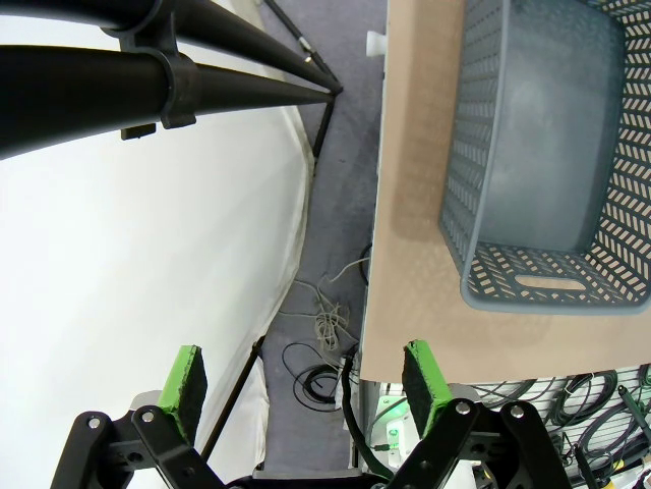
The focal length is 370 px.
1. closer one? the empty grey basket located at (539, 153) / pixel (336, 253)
the empty grey basket located at (539, 153)
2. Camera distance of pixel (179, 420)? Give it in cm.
about 9.6 cm
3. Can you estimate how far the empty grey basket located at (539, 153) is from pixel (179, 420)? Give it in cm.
about 38.3 cm
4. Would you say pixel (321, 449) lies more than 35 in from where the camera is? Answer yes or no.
yes
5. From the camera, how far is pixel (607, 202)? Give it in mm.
about 326 mm
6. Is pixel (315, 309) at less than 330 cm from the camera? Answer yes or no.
yes
